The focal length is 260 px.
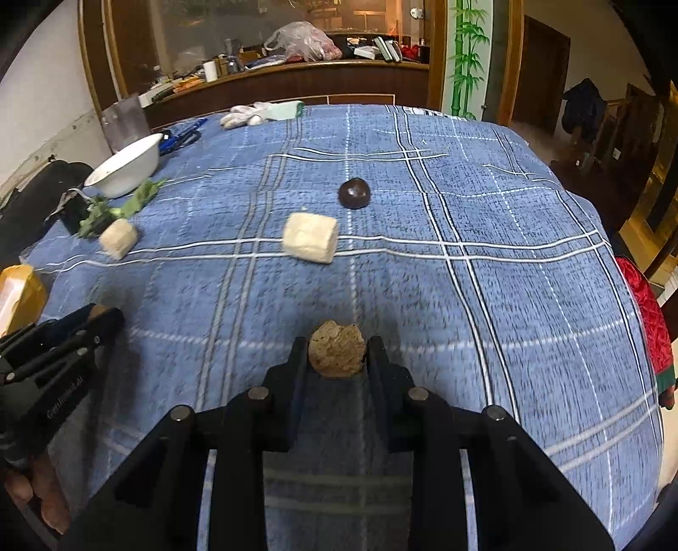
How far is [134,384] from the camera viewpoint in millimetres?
113

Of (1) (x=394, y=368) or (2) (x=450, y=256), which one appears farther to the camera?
(2) (x=450, y=256)

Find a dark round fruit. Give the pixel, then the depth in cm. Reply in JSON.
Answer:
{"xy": [354, 193], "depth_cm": 18.8}

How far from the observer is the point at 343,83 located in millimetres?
560

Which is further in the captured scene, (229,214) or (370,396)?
(229,214)

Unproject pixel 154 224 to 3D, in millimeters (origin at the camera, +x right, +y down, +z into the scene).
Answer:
(-177, -54, 206)

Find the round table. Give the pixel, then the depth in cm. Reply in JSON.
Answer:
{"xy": [487, 178], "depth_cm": 21.1}

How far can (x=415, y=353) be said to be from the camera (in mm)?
122

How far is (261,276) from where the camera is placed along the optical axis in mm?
159

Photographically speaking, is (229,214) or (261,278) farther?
(229,214)

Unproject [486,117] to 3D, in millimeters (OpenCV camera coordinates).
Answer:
(506, -544, 640)

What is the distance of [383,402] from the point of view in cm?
7.5

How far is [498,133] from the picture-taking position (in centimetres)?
27.4

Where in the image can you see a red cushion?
(644,305)

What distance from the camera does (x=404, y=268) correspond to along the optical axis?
0.156m

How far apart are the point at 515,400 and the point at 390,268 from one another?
10.6 centimetres

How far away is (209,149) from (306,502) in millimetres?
399

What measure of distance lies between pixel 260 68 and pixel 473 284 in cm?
77.2

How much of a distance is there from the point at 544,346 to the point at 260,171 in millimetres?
282

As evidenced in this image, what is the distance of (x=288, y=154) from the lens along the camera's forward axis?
26.4 cm

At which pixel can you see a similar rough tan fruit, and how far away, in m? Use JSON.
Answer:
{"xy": [337, 355], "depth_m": 0.102}
